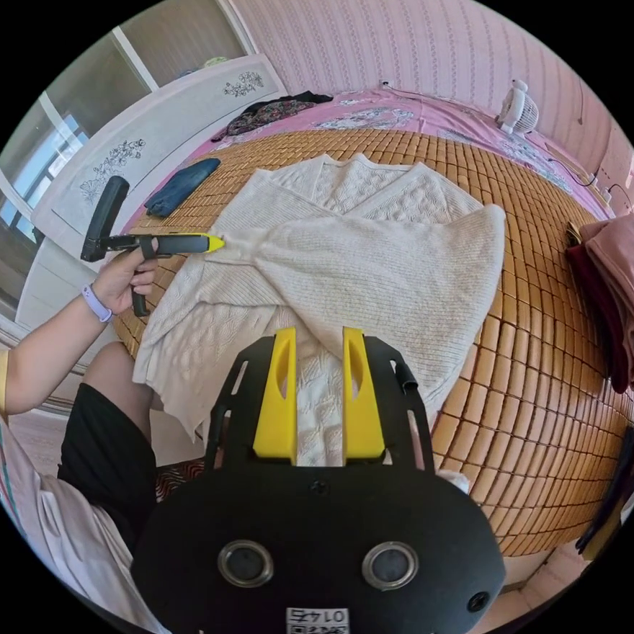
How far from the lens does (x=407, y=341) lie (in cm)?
17.7

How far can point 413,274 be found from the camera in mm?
200

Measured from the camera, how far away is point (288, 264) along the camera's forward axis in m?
0.246

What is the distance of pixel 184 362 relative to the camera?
23.9cm

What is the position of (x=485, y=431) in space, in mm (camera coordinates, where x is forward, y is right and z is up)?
(133, 162, -107)

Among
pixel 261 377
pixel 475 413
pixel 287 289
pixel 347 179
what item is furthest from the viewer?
pixel 347 179

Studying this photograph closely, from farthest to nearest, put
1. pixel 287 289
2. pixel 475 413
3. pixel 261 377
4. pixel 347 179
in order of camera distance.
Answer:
pixel 347 179 → pixel 287 289 → pixel 475 413 → pixel 261 377

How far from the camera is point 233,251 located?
29.7 cm

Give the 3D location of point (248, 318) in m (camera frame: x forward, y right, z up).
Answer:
(0.238, -0.083, -0.001)

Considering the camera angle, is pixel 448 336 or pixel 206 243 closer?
pixel 448 336

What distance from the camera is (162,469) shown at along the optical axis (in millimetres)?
268

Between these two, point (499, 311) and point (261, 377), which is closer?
point (261, 377)

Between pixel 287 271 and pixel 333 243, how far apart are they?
66mm

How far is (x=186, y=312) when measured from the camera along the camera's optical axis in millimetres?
273

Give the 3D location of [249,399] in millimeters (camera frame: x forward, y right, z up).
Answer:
(72, -27, -32)

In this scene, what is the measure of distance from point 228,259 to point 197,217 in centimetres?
24.4

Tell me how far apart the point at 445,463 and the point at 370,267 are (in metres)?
0.213

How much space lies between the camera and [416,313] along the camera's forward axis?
0.184 m

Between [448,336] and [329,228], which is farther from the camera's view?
[329,228]

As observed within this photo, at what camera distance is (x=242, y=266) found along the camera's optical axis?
0.908 feet

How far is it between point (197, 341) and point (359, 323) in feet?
0.697

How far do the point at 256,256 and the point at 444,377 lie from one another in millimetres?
270

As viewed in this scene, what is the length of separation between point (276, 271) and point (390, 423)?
22.2 centimetres
